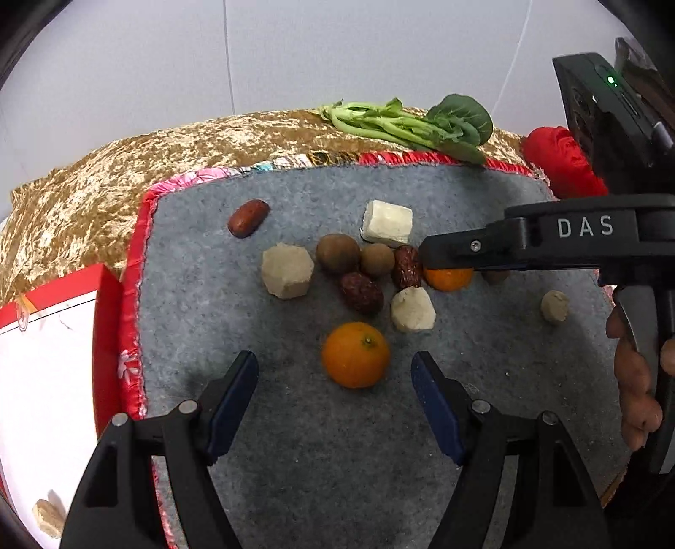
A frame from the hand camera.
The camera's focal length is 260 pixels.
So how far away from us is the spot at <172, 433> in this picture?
0.055 m
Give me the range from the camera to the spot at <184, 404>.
0.068 m
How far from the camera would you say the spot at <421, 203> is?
0.166 m
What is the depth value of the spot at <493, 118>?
0.270 m
